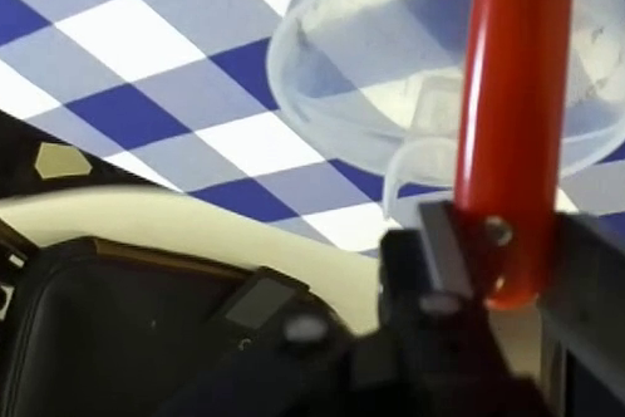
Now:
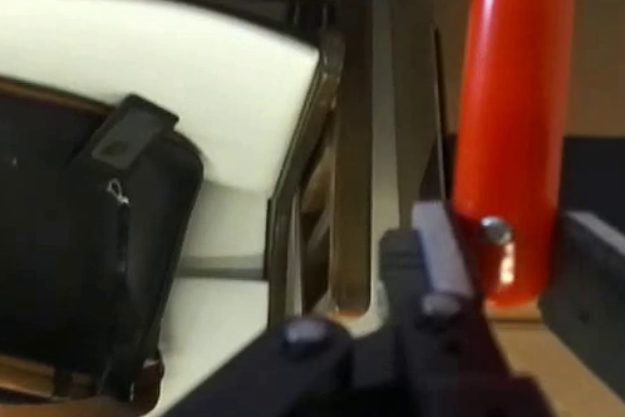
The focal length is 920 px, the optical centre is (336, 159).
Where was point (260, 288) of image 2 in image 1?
out of view
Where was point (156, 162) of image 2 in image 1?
hidden
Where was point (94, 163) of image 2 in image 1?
[228, 324]
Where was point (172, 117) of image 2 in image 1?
[302, 285]
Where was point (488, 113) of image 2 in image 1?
moved
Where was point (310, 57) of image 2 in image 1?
hidden
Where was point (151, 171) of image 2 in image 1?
hidden
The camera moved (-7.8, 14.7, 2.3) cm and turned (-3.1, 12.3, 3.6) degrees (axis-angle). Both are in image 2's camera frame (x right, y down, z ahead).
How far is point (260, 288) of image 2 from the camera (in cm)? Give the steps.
In image 1: out of view, so can't triangulate
Estimated depth ≈ 127.7 cm
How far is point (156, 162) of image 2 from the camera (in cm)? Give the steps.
In image 1: hidden, so can't triangulate
Estimated depth ≈ 109.4 cm
